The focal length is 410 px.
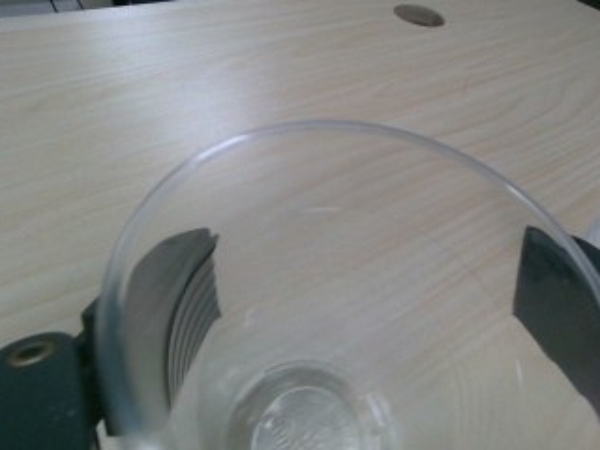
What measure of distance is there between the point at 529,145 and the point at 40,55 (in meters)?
0.311

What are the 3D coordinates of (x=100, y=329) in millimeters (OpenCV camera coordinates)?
(-32, 17, 68)

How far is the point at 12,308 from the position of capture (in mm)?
149

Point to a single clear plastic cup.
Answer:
[360,310]

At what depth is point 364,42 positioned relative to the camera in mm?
321

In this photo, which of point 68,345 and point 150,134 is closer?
point 68,345

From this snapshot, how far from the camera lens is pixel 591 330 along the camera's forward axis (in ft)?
0.227

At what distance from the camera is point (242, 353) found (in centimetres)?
13.5

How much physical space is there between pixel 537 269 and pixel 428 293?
0.084 m

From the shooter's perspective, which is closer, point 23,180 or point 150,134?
point 23,180

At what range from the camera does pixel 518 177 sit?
0.228 m

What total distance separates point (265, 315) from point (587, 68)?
0.373 m

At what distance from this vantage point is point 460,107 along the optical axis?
0.272 meters

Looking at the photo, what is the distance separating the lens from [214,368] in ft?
0.417

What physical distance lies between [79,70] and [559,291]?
27.4 centimetres

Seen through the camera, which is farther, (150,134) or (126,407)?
(150,134)

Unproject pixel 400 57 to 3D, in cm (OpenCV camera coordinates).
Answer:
(7.8, -13.1, 31.2)

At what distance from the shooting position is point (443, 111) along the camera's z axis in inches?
10.47
